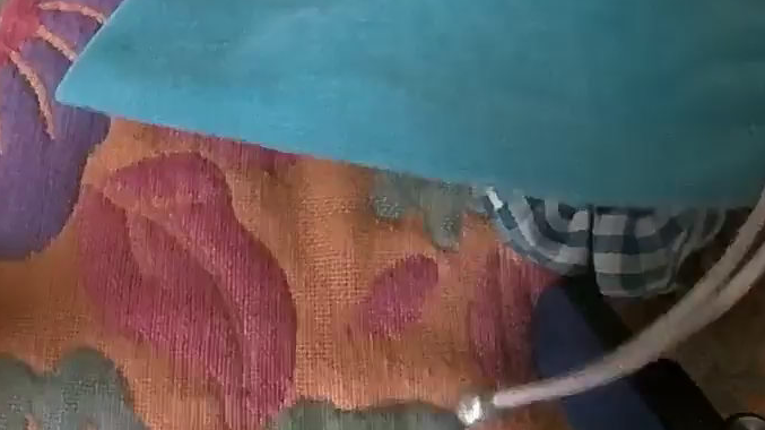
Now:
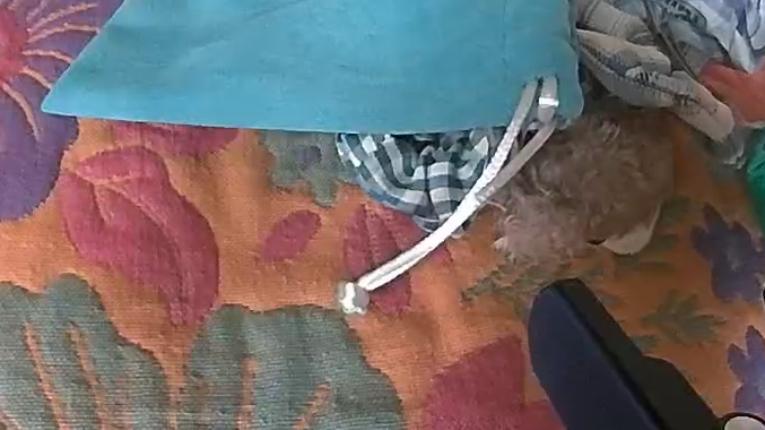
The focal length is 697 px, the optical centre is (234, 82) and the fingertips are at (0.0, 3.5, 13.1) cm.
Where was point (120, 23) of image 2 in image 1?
out of view
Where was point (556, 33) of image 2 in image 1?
out of view
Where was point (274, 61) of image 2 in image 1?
[393, 63]
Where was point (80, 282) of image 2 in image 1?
[103, 361]
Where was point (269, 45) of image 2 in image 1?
[385, 32]
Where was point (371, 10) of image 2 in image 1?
out of view
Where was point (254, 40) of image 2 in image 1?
[362, 17]
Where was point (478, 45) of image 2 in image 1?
[711, 80]
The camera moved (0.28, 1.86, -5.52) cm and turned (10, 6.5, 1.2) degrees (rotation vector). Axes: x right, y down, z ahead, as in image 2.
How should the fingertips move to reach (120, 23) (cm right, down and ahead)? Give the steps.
In image 1: out of view, so can't triangulate
Depth ≈ 19.5 cm
Right of the camera = (x - centre x) × depth / focal length = (120 - 234) × 19.5 / 697 = -3.2 cm
Down from the camera = (y - centre y) × depth / focal length = (23 - 82) × 19.5 / 697 = -1.7 cm
From the fingertips = (right, down, depth) - fingertips = (-3.2, -1.7, 19.5) - (0.0, 3.5, 13.1) = (-3.2, -5.2, 6.4) cm
Between the fingers? no
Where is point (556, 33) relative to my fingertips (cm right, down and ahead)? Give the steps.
In image 1: out of view, so can't triangulate
Depth ≈ 13.0 cm
Right of the camera ≈ 6.5 cm
Down from the camera ≈ -1.0 cm
From the fingertips = (right, down, depth) - fingertips = (6.5, -1.0, 13.0) - (0.0, 3.5, 13.1) = (6.5, -4.5, -0.1) cm
Between the fingers? no
